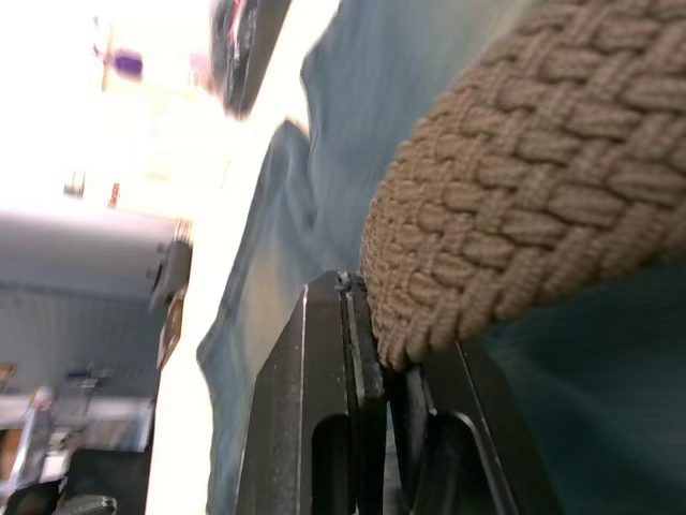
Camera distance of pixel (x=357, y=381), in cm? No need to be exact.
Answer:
6 centimeters
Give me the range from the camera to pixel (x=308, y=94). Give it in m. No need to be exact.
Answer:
0.30 meters
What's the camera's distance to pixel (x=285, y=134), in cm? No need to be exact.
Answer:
34 centimeters
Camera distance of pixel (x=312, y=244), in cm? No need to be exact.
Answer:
25 centimeters
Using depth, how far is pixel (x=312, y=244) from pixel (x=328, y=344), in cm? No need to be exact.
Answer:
19 centimeters
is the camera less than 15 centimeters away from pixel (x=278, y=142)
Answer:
no
